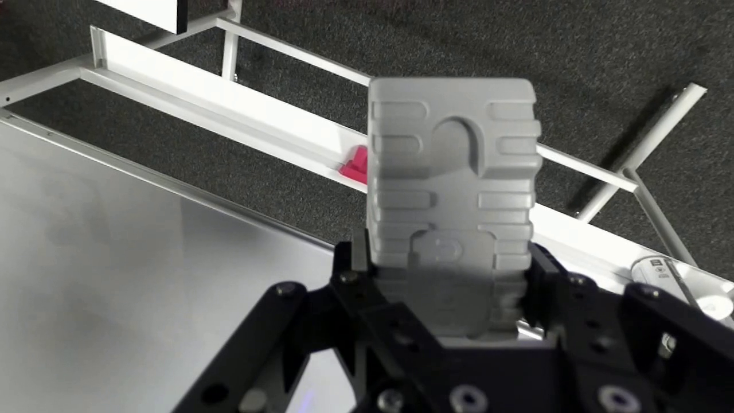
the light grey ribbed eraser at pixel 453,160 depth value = 13.3 centimeters
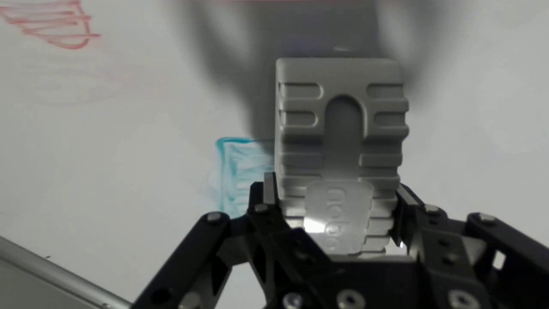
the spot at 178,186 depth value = 20.5 centimeters
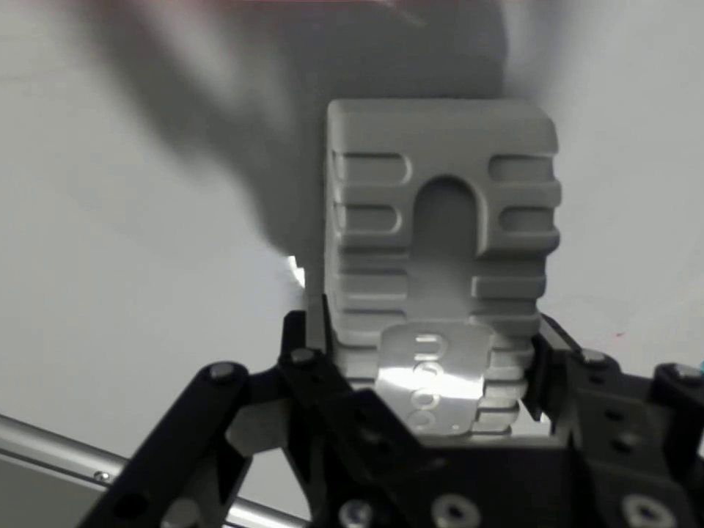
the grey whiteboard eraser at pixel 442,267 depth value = 13.4 centimeters
